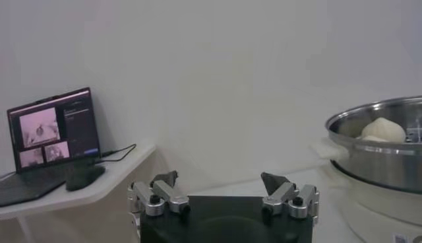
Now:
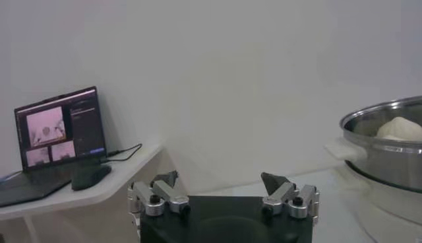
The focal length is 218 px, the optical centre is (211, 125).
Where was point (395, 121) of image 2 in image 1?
[377, 121]
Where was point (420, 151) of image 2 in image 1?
[397, 151]
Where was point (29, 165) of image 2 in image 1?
[22, 166]
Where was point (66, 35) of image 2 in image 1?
[60, 36]
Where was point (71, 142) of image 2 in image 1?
[65, 142]
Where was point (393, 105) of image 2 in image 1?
[375, 107]
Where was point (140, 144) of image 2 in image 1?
[134, 145]
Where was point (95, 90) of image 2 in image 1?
[88, 91]
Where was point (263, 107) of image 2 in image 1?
[255, 107]
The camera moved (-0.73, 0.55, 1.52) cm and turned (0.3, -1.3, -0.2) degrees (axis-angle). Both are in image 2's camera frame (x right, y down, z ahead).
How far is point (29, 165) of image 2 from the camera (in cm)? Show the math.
In image 1: (22, 166)
Lens distortion: small
Corrected for the turn = (22, 166) rotated by (-0.3, 1.3, 0.2) degrees = (30, 166)
Parallax in x = 30 - 29 = 1 px, too small to triangulate
Depth by eye: about 81.5 cm
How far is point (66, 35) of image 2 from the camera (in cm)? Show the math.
In image 1: (60, 36)
Lens distortion: small
Corrected for the turn = (60, 36) rotated by (-0.3, 1.3, 0.2) degrees = (68, 38)
Parallax in y = 38 - 35 = 3 px, too small to triangulate
Depth by eye: about 77.4 cm
